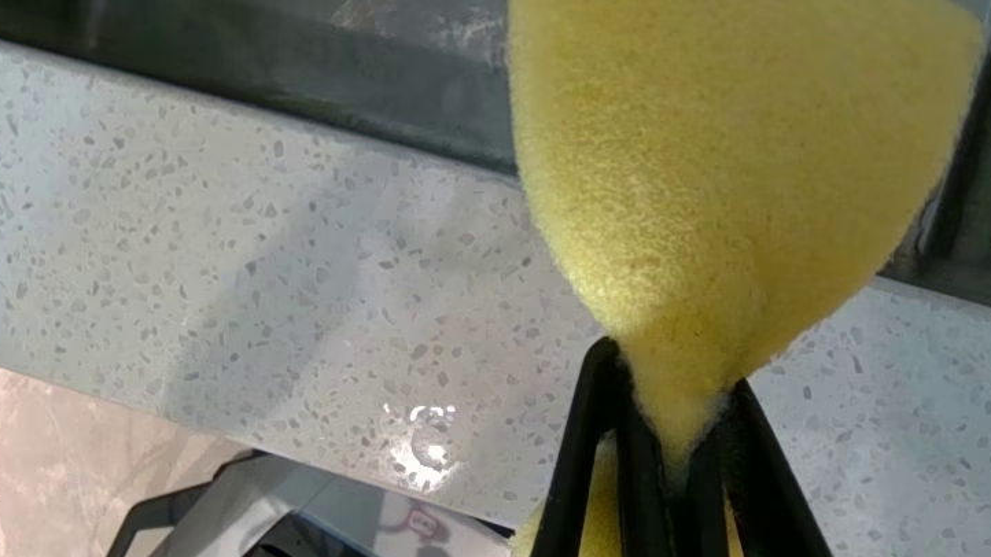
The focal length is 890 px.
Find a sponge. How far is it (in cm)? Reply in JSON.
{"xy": [745, 63], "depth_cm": 9.9}
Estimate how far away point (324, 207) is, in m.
0.270
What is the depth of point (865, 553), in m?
0.260
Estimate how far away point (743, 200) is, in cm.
10.0
